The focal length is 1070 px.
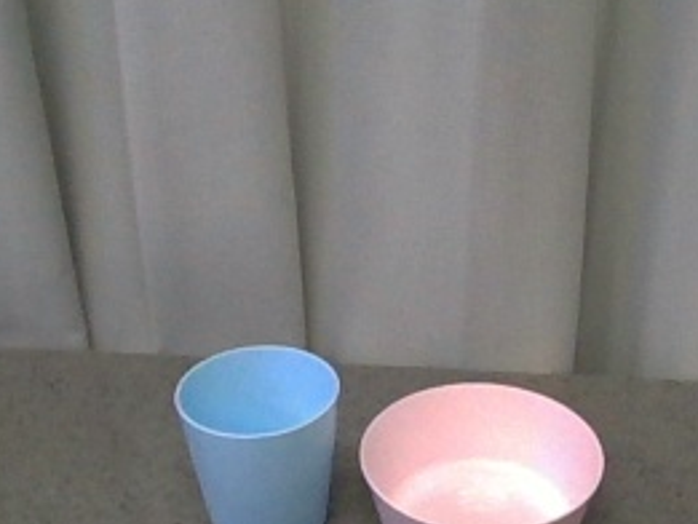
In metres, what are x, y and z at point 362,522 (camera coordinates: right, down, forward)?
(0.007, 0.133, 0.535)

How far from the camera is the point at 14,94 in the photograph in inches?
24.19

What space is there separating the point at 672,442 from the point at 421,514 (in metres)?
0.16

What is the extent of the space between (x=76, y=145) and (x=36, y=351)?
0.14 metres

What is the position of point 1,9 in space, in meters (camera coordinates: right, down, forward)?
(-0.184, -0.134, 0.591)

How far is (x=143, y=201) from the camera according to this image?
63.5 centimetres

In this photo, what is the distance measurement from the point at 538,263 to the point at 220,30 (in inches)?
8.86

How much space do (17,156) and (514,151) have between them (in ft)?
0.93

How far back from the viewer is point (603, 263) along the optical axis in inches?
25.81

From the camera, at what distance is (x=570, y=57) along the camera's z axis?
0.58 m

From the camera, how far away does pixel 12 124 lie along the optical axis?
62.0cm

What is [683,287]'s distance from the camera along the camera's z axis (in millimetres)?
637

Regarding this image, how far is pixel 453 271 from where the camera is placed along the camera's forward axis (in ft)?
2.10

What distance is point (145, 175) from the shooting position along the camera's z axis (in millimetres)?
625

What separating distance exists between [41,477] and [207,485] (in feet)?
0.42

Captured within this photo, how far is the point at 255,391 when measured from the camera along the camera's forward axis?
535 mm

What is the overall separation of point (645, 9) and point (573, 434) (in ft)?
0.78

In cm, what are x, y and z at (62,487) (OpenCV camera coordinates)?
(-15.2, 12.1, 57.0)
